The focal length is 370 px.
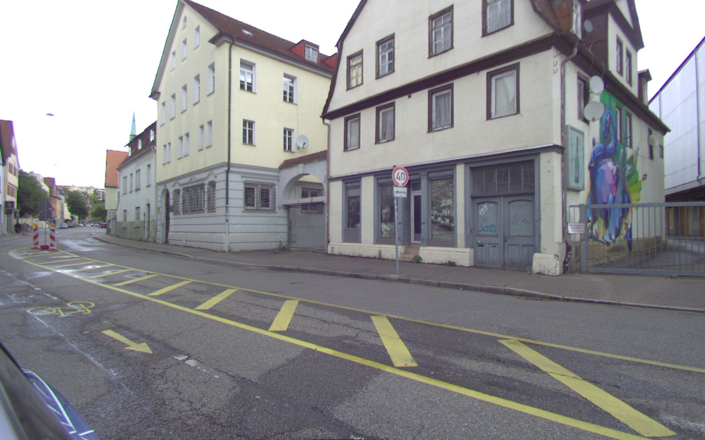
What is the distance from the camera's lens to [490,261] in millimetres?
12052

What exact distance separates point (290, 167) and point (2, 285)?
1310cm

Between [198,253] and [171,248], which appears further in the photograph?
[171,248]

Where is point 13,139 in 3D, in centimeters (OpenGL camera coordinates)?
(-4461, 1037, -4901)

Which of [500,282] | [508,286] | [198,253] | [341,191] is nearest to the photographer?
[508,286]

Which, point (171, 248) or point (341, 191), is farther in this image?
point (171, 248)

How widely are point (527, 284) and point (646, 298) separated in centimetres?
227

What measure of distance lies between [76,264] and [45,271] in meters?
2.07

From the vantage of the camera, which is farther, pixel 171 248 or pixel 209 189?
pixel 171 248

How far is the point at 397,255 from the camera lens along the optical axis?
14396mm

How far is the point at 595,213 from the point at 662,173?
1407 centimetres

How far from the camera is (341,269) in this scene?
40.8 feet

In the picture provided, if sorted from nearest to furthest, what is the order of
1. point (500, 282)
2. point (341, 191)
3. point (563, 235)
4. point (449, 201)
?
point (500, 282) < point (563, 235) < point (449, 201) < point (341, 191)

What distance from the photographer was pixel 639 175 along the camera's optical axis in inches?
655

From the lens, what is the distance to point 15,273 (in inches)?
454

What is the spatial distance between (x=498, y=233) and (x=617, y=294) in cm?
426

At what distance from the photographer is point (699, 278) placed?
942 cm

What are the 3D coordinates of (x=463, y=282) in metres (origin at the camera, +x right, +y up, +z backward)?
(3.06, -1.61, -9.57)

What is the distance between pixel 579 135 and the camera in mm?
11431

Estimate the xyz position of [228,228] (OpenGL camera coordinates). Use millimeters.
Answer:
(-6183, -491, -19042)

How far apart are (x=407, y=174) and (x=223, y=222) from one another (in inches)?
450

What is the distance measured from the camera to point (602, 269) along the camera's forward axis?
1042cm

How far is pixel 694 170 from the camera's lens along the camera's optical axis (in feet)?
106
